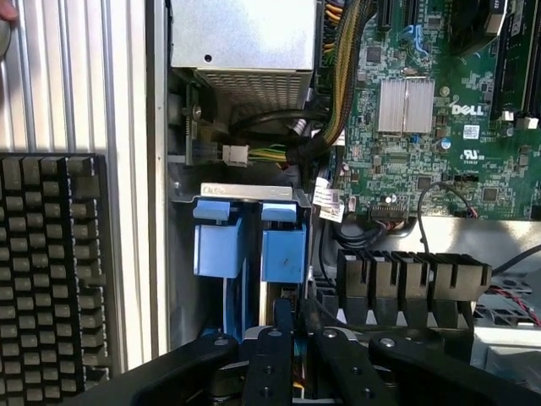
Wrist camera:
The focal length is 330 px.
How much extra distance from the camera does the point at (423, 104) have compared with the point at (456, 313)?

approximately 47 mm

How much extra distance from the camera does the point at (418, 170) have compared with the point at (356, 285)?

approximately 59 mm

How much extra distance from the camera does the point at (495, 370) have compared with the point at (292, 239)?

approximately 51 mm

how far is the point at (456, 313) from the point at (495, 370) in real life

approximately 40 mm

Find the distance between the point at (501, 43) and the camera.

approximately 273 mm

